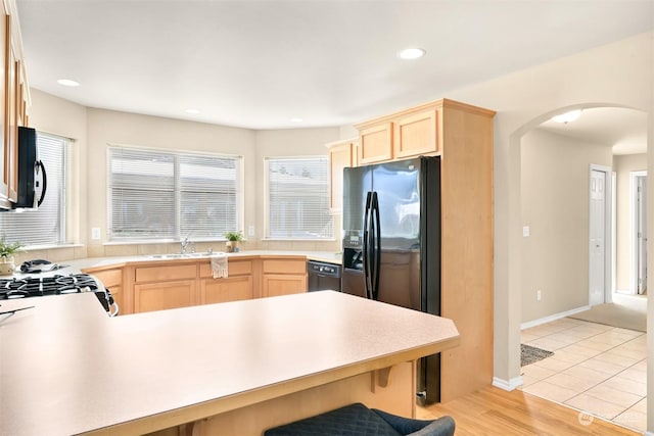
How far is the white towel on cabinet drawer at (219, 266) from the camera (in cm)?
429.3
